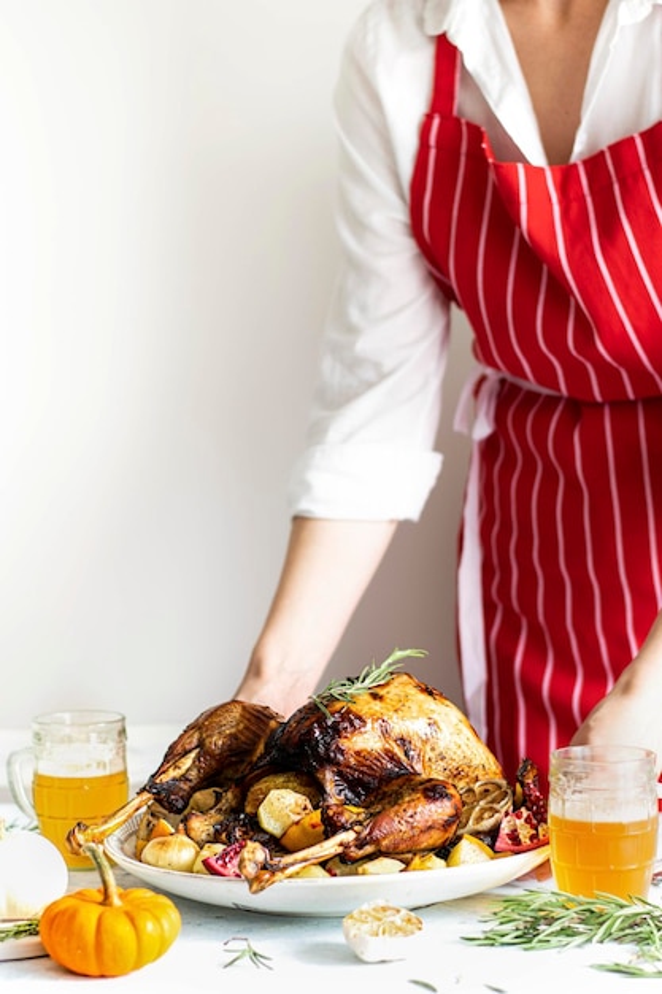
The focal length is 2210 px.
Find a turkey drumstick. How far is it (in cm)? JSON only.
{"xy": [370, 829], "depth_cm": 170.2}
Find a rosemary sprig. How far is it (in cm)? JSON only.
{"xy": [362, 680], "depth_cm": 187.0}
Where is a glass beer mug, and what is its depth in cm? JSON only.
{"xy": [70, 774], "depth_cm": 198.8}
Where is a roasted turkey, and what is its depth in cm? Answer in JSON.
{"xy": [338, 755], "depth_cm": 176.6}
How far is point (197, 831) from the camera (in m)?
1.77
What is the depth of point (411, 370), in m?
2.55
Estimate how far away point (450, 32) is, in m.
2.42
